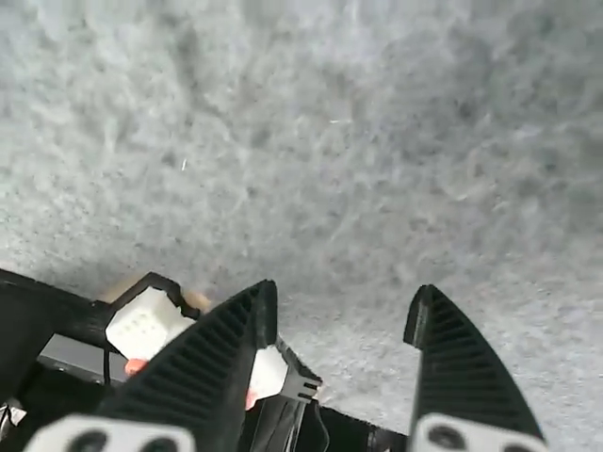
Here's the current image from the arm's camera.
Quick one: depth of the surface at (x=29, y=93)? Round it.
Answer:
6 in
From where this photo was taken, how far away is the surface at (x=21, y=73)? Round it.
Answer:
6 in
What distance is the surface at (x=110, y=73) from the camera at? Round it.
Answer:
6 in
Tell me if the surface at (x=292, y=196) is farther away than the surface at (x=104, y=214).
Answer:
no
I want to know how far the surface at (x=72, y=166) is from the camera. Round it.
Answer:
7 in
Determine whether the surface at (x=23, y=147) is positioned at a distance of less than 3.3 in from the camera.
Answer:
no
